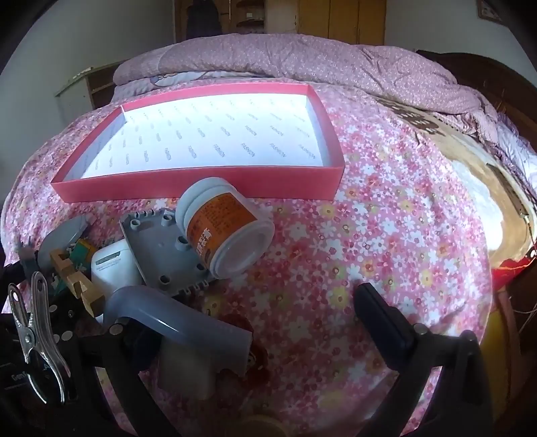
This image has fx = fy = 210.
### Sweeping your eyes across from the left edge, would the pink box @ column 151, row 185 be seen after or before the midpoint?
before

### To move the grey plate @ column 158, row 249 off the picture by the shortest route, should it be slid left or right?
left

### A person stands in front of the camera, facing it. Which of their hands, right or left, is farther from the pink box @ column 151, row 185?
left

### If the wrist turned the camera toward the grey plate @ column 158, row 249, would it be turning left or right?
left

